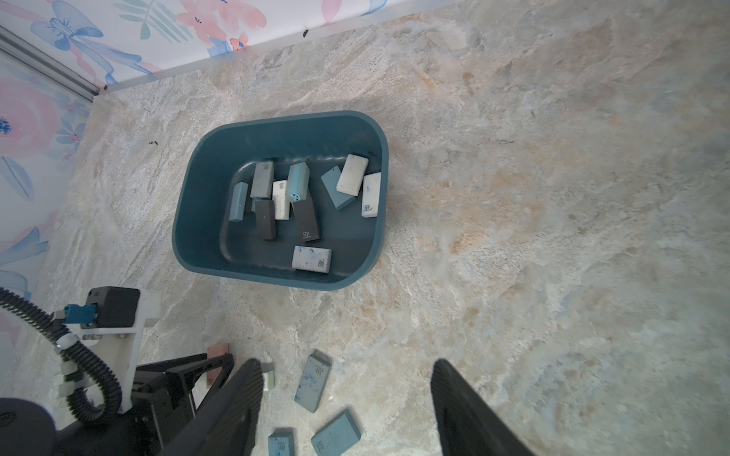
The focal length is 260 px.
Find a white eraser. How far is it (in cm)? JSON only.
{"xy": [311, 260], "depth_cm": 28.7}
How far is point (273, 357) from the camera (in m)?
0.290
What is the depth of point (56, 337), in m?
0.183
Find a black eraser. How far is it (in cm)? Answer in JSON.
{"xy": [305, 219], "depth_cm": 29.1}
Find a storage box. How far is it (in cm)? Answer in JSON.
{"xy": [197, 236], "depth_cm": 31.4}
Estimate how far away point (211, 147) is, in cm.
31.9
